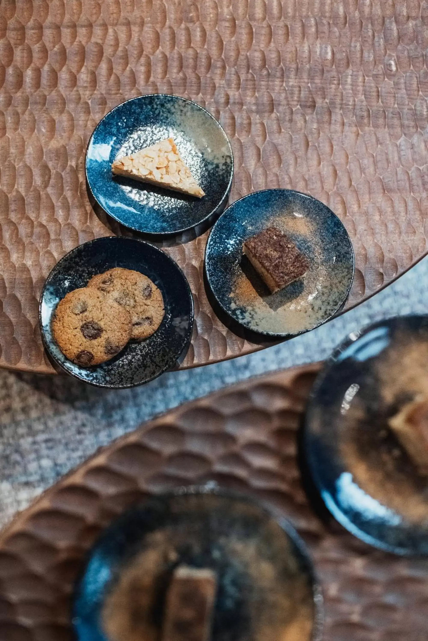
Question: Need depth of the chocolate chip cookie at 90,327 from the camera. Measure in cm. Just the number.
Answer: 65.2

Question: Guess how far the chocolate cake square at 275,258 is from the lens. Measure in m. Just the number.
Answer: 0.656

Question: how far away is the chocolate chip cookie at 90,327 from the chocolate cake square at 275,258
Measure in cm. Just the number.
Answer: 16.6

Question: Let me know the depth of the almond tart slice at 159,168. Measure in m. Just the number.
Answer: 0.679

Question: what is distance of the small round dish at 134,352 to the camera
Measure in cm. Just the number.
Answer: 67.1

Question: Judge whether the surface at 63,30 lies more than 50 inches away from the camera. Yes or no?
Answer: No.

